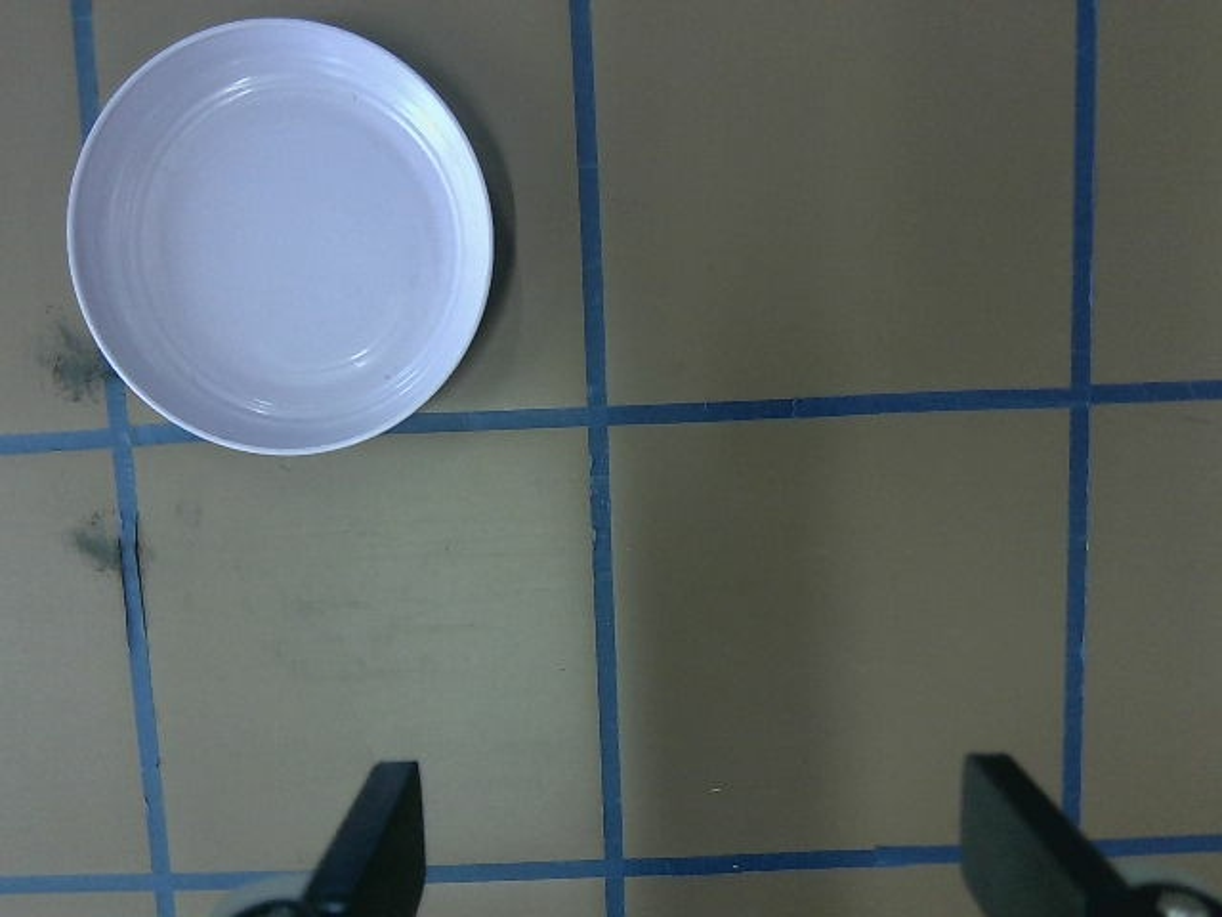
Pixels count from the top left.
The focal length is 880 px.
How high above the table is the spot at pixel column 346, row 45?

1.9 cm.

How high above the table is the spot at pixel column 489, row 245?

2.2 cm.

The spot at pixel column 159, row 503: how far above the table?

0.0 cm.

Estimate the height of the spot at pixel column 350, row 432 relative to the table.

2.1 cm.

